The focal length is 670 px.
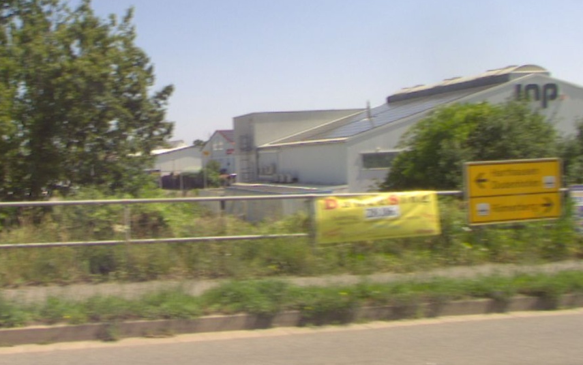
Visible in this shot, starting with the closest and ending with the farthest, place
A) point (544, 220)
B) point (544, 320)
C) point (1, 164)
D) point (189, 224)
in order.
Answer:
point (544, 320), point (189, 224), point (1, 164), point (544, 220)

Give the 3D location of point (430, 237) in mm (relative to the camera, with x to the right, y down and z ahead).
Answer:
(2228, 887, 11852)

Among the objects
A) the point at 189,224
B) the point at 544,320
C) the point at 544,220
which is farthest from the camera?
the point at 544,220

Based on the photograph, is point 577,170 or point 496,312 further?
point 577,170

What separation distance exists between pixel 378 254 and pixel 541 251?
255cm

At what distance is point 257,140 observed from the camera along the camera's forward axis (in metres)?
64.7

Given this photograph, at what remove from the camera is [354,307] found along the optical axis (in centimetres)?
769

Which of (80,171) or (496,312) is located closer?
(496,312)

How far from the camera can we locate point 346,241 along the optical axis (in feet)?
36.2

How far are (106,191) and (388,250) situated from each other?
5673mm

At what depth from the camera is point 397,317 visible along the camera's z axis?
7.92 metres

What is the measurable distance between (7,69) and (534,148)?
19449mm

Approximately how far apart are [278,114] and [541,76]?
22430 mm

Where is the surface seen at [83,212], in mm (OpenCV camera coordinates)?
(-3421, 471, 10654)

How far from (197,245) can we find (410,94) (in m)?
57.3

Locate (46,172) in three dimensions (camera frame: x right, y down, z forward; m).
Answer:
(-4.27, -0.18, 11.19)

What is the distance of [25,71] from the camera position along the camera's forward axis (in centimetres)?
1193

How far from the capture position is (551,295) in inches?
344

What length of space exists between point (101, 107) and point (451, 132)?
16.9 m

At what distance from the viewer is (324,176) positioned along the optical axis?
169ft

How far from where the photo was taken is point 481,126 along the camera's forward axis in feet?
90.9

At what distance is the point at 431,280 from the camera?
891 cm
